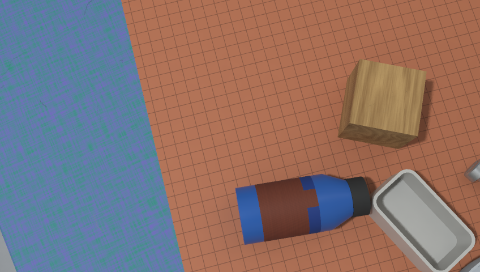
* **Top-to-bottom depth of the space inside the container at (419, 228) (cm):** 2.9
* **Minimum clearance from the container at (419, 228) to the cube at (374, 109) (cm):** 2.2
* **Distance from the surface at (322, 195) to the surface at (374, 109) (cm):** 7.6
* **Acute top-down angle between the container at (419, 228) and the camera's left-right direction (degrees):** 49
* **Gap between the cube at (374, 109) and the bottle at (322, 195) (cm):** 3.3
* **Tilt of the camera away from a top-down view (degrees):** 12
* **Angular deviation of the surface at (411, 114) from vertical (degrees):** 90
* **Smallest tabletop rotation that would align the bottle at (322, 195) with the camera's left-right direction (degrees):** 9
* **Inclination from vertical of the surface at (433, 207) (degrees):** 0
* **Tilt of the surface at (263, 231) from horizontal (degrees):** 43
